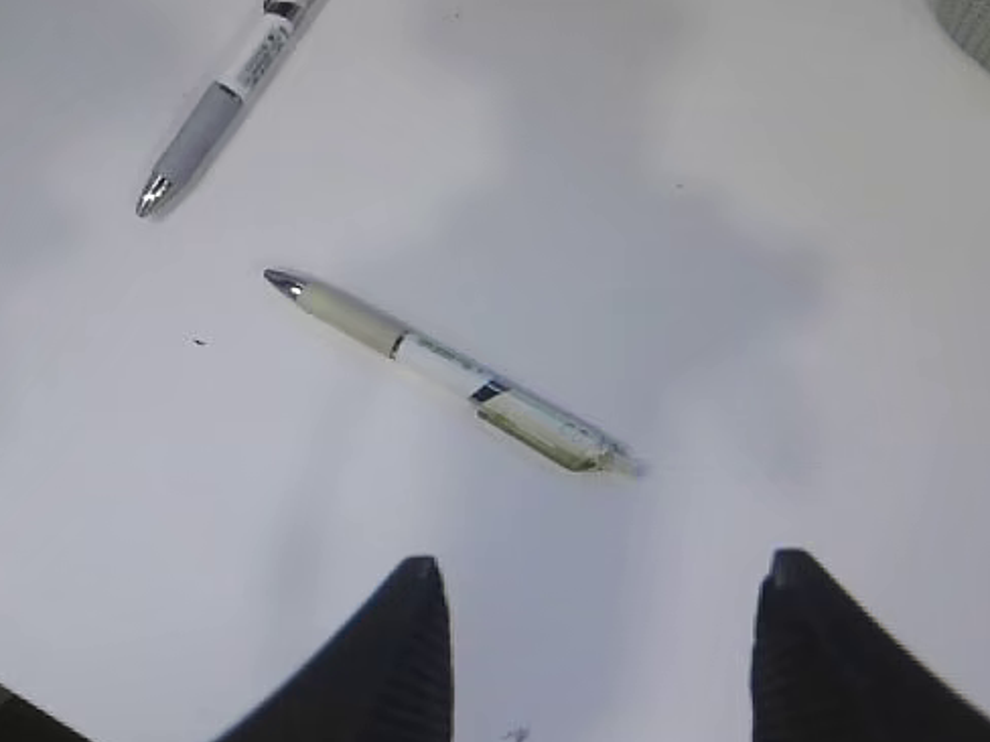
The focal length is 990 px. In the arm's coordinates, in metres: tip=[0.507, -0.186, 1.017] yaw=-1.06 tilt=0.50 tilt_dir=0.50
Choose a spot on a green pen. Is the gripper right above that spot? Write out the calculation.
Green pen: at (447, 369)
Going straight down, the gripper lands at: (581, 493)
Error right in the picture ≈ -0.047 m
Error up in the picture ≈ 0.043 m
Picture right, in the arm's axes = (cos(yaw), sin(yaw)) = (cos(-1.06), sin(-1.06)) = (0.489, -0.872)
Picture up, in the arm's axes = (-sin(yaw), cos(yaw)) = (0.872, 0.489)
Move = error right · picture right + error up · picture up = -0.047 · (0.489, -0.872) + 0.043 · (0.872, 0.489) = (0.015, 0.062) m
Target = tip + move = (0.507, -0.186) + (0.015, 0.062) = (0.522, -0.124) m
Distance to move = √(0.015² + 0.062²) = 0.064 m
Lined up (within 0.02 m)? 0.064 ≥ 0.02, so no
